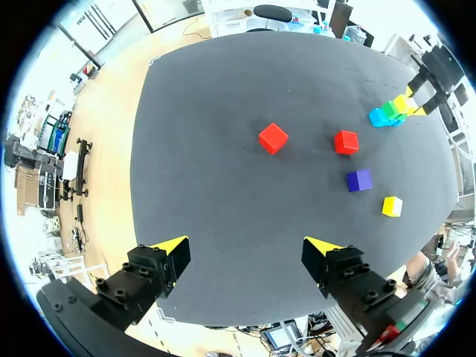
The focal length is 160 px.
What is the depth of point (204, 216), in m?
0.228
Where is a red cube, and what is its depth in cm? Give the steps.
Location: (273, 137)
Opposite edges: (264, 129), (281, 146)
Apparent span = √((281 − 264)² + (146 − 129)²) = 24 px
Actual span ≈ 3.4 cm
Depth = focal length × actual span ÷ apparent span = 160 × 3.4 ÷ 24 = 22.7 cm
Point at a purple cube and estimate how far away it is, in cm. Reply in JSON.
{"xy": [359, 180], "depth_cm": 18.9}
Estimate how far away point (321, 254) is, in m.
0.077
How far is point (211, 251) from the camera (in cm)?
22.0
